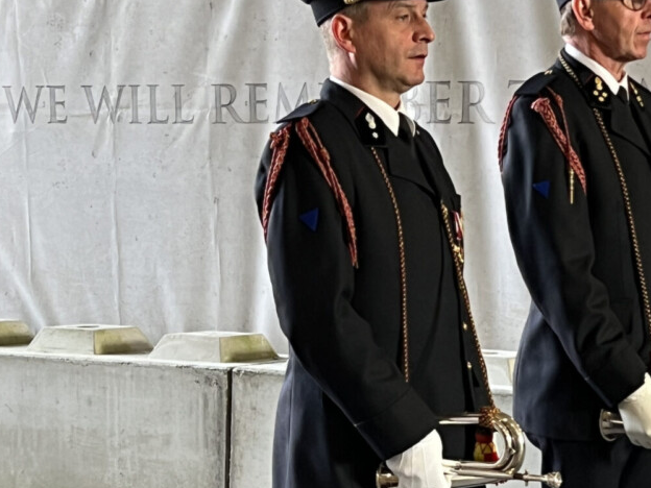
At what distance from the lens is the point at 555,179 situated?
8.42 meters

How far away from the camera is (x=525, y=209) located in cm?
849

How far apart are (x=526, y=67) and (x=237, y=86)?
1824 mm

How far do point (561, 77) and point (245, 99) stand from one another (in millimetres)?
6853

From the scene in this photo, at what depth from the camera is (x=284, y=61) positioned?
15.3m

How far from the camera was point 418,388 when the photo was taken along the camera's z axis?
7.55 m

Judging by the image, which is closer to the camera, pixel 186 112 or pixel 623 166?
pixel 623 166

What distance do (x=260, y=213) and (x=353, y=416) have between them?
0.60m

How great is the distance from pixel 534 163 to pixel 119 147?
788cm

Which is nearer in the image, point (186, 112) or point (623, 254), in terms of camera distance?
point (623, 254)

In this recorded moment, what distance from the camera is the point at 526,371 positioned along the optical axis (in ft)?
29.1

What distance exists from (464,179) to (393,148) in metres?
7.03

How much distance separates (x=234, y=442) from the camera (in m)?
14.9

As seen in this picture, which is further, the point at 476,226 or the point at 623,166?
the point at 476,226

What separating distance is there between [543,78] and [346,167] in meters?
1.54

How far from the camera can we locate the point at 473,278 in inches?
572

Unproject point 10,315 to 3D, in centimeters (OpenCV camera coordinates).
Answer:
(-148, 34, 1699)

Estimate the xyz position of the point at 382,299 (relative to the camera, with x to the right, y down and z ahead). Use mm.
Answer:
(117, 115, 7424)

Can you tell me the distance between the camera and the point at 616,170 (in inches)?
339

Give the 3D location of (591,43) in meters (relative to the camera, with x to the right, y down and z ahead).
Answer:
(0.66, -0.50, 8.92)

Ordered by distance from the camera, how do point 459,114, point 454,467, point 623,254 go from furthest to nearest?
point 459,114 → point 623,254 → point 454,467

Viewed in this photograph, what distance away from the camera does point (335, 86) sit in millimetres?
7649

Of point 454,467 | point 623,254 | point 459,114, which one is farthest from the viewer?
point 459,114
